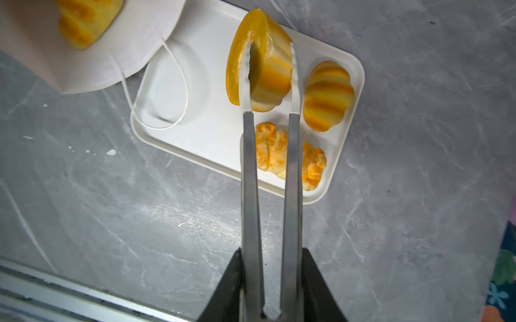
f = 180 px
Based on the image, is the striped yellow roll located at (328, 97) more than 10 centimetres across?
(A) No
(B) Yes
A
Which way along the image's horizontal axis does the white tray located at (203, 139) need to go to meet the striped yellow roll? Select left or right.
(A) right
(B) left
A
